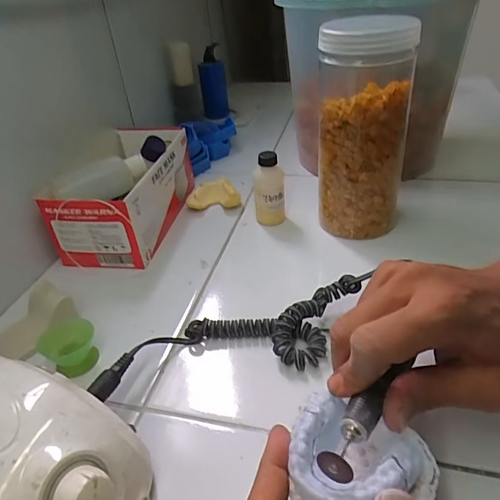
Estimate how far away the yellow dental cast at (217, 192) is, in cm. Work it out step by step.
Endpoints: (186, 201), (241, 199)
True size: about 7.4 cm
Apparent size = sqrt((241 - 186)^2 + (201 - 199)^2) = 55 px
Focal length: about 420 px
Distance = focal length * true size / apparent size = 420 * 7.4 / 55 = 56.5 cm
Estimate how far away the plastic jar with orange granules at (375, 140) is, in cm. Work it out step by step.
Endpoints: (369, 15), (369, 238)
True size: about 23.8 cm
Apparent size = 238 - 15 = 223 px
Distance = focal length * true size / apparent size = 420 * 23.8 / 223 = 44.8 cm
